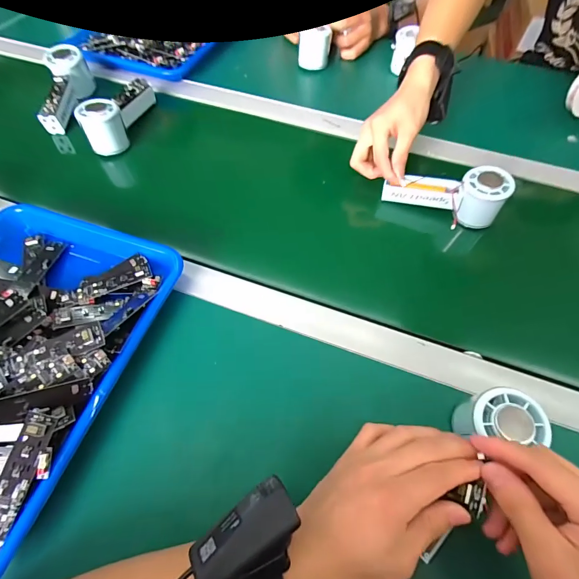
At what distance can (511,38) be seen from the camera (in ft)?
3.280

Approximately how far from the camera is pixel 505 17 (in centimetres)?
109.5

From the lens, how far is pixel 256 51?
2.268ft

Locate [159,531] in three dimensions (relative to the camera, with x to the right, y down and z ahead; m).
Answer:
(-0.112, 0.208, 0.299)

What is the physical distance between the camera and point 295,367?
35.8 cm

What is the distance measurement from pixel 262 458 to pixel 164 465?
0.089m

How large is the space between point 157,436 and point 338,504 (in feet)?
0.576

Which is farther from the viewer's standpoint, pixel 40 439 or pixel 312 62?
pixel 312 62

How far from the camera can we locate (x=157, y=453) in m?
0.318

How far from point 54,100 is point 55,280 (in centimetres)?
32.3

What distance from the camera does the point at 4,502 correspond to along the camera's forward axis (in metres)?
0.263

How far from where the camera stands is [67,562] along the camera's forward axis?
0.894 ft

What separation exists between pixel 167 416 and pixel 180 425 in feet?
0.047

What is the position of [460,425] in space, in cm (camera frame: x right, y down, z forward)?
(16.0, 12.7, 32.4)

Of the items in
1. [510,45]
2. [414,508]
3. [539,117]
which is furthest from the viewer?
[510,45]

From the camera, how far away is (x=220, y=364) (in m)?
0.361

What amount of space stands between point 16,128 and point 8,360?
117.0cm

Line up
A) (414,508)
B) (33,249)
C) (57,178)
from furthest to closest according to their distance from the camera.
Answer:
(57,178), (33,249), (414,508)

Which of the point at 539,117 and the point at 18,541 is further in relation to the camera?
the point at 539,117

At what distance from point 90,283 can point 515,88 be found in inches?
29.14

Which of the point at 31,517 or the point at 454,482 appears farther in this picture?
the point at 31,517

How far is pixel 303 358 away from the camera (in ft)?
1.179

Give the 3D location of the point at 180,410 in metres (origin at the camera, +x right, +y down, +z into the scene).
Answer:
(-0.105, 0.118, 0.336)
